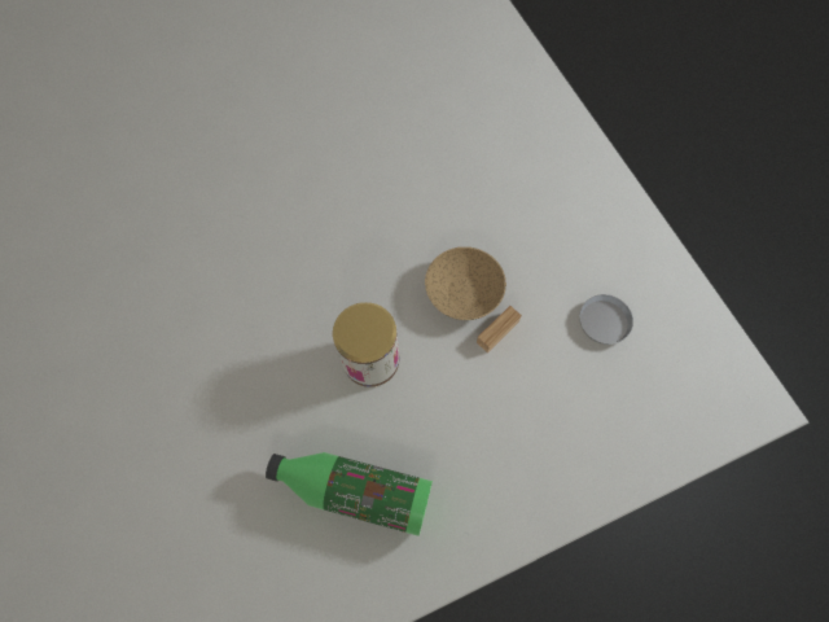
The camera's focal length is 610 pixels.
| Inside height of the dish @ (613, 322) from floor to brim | 1.2 centimeters |
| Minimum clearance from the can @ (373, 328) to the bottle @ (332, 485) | 9.6 centimeters |
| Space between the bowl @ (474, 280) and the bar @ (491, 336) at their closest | 1.1 centimeters |
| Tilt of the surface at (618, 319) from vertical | 88° |
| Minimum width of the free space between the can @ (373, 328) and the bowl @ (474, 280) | 6.7 centimeters |
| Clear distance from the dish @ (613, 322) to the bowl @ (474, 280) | 10.4 centimeters |
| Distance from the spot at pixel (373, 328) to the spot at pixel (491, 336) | 17.1 centimeters |
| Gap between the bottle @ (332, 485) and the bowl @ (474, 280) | 20.5 centimeters |
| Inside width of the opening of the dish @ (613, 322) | 6.8 centimeters |
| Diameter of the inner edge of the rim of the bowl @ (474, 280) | 10.3 centimeters |
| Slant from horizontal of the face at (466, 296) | 0° |
